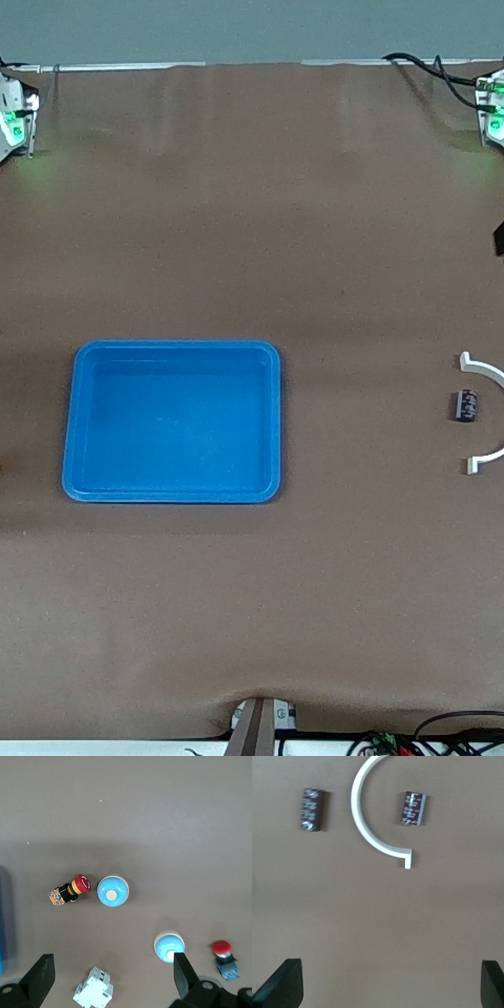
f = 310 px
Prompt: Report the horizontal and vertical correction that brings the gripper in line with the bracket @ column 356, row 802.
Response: 6.9cm to the left, then 12.4cm up

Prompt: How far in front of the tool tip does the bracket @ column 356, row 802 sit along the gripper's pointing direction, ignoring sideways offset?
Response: about 29.2cm

